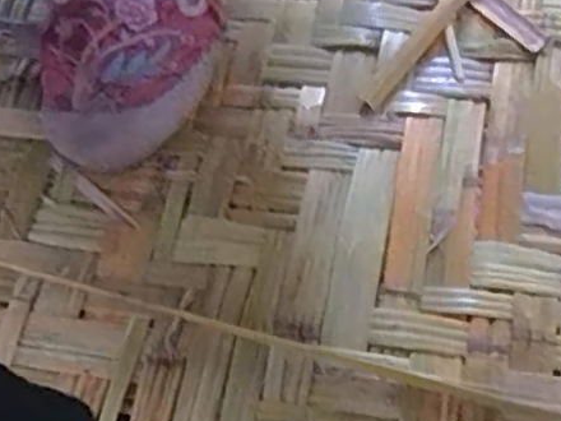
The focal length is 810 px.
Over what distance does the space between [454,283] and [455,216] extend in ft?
0.12

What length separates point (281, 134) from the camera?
45.6 centimetres

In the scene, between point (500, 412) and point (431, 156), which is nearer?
point (500, 412)

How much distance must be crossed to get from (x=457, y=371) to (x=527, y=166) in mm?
120

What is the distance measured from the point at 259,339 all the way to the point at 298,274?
4.0 centimetres

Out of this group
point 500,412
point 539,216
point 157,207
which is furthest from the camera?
point 157,207

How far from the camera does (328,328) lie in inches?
15.39

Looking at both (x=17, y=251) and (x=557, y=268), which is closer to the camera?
(x=557, y=268)

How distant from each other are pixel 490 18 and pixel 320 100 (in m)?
0.11

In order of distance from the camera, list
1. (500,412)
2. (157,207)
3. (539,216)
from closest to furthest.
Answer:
(500,412) → (539,216) → (157,207)

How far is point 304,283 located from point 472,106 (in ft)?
0.45

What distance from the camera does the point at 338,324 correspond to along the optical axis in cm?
39.1

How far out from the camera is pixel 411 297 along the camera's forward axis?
0.39m

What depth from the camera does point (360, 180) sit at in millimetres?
429

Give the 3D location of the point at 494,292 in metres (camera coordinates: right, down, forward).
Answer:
(0.105, 0.040, 0.384)

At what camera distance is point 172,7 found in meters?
0.47

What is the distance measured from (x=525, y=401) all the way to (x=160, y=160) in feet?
0.79

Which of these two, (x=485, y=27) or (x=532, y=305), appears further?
(x=485, y=27)

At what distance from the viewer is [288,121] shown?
0.46 metres

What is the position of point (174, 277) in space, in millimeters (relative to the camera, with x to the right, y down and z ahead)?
(-54, 35, 427)

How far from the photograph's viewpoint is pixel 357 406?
1.219 ft

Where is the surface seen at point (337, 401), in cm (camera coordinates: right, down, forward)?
(2.7, 9.0, 37.5)

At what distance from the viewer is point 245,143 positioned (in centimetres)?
46.0
